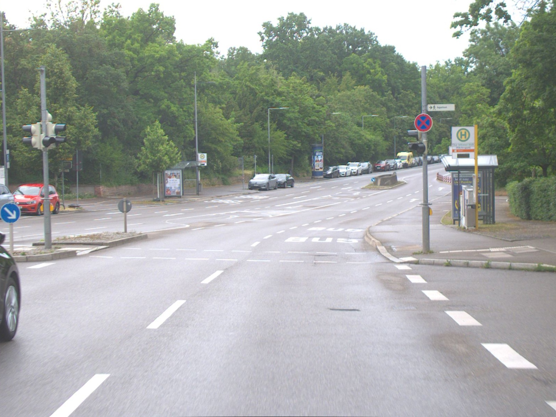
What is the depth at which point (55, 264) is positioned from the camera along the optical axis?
23.2m

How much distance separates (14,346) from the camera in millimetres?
11411

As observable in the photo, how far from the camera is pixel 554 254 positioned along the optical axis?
23.8m

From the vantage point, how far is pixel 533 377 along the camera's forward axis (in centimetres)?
959

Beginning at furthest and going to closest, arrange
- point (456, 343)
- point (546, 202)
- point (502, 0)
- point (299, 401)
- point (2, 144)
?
point (2, 144), point (546, 202), point (502, 0), point (456, 343), point (299, 401)

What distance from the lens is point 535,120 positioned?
42632 millimetres

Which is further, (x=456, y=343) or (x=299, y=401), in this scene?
(x=456, y=343)

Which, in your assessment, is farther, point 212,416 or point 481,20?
point 481,20

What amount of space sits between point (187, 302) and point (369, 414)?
25.2 feet

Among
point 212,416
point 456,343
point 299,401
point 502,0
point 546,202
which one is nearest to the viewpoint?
point 212,416

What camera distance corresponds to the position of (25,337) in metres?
12.0

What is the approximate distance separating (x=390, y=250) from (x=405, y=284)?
412 inches

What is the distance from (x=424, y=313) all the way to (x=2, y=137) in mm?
55863

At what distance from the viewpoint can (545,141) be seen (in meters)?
51.9

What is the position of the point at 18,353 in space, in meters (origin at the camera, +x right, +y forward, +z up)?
(-2.41, 11.05, -1.33)

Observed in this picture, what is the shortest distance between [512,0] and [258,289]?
23847 millimetres

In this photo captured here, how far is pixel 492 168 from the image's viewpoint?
46.6m

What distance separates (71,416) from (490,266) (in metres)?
15.0

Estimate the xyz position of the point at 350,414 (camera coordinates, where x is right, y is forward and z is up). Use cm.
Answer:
(49, 808, -139)

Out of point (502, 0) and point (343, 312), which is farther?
point (502, 0)

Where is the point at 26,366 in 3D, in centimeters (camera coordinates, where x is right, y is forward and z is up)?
(-214, 1012, -133)

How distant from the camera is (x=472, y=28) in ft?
128

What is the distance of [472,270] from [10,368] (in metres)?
13.1
